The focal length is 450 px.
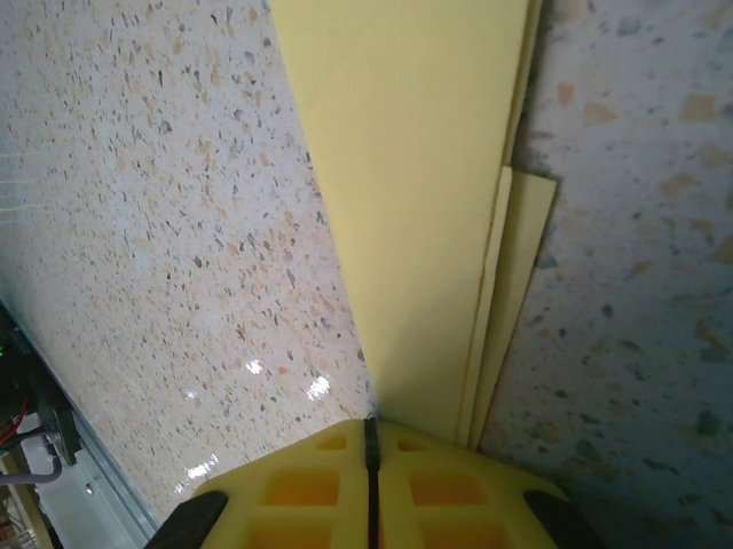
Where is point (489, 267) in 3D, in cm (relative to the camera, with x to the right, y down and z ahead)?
(1.7, -0.2, 6.3)

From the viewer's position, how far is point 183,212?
124 mm

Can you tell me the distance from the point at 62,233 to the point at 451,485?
0.727ft

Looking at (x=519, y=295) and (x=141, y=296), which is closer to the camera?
(x=519, y=295)

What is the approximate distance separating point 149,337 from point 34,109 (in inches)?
4.36

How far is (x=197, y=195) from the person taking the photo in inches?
4.55

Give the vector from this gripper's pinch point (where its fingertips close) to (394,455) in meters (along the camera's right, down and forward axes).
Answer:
(0.003, -0.005, -0.019)

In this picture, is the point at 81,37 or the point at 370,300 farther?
the point at 81,37

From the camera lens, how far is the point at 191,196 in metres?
0.118

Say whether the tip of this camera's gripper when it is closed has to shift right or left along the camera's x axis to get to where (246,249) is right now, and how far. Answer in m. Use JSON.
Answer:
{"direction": "left", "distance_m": 0.030}

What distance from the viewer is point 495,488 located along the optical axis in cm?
6.4

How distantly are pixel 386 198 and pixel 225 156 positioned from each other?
0.165ft

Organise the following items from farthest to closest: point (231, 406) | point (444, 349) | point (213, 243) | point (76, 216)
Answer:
point (76, 216) > point (231, 406) > point (213, 243) > point (444, 349)

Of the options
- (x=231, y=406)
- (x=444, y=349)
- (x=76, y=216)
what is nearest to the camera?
(x=444, y=349)

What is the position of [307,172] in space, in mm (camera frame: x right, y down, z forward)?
(-12, -20, 85)

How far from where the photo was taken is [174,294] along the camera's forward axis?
14.4 centimetres

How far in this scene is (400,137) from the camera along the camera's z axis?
0.065 meters

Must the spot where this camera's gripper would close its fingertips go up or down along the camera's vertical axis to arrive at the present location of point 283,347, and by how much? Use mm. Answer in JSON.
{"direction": "up", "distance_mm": 18}

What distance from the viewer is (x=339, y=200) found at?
3.09 inches

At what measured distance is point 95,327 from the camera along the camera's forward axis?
222 millimetres

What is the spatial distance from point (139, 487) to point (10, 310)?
25.9cm

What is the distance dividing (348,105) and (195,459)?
16.0cm

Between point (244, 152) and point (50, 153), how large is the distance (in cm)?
14.5

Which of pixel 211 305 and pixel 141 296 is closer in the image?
pixel 211 305

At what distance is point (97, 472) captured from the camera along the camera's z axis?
0.332 m

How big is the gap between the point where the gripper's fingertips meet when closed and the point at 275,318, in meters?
0.037

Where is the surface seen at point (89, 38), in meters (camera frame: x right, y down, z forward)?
(-0.083, -0.072, 0.132)
